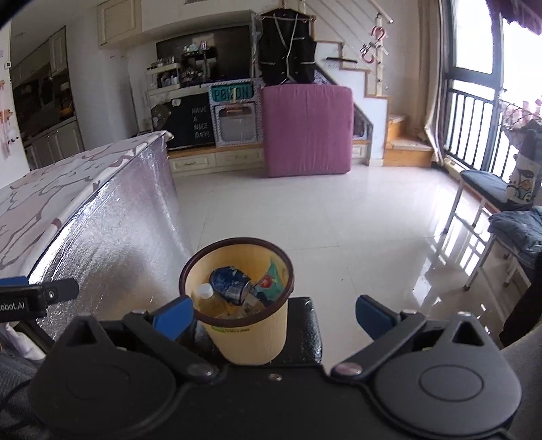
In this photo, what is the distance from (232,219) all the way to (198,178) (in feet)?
2.751

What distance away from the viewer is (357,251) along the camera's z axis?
1.335m

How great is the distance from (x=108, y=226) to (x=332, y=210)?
4.809ft

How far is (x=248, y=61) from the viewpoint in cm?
203.0

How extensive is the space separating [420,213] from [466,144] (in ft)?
3.861

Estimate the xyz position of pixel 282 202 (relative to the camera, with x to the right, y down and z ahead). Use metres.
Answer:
(0.035, -0.237, 1.790)

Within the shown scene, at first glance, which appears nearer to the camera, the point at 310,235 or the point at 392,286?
the point at 392,286

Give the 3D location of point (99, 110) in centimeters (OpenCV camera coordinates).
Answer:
(-172.6, -122.2, 178.7)

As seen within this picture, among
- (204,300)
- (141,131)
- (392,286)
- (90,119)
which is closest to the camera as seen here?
(204,300)

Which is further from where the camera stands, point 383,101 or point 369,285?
point 383,101

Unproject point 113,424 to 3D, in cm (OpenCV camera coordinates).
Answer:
(-3.7, 4.2, 3.6)

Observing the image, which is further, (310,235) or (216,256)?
(310,235)

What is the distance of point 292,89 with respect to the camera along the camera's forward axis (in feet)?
5.586

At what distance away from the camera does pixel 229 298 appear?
583 mm

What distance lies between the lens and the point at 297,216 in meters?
1.639

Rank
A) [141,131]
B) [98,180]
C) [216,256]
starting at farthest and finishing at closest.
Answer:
[141,131], [216,256], [98,180]

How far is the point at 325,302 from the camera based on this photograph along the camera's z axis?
42.44 inches

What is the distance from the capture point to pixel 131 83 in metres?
2.032

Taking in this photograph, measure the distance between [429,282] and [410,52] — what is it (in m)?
2.466

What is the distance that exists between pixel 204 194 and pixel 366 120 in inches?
61.24

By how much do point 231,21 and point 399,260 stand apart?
239.0cm

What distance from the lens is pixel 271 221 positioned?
5.262 ft

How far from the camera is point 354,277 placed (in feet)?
3.875
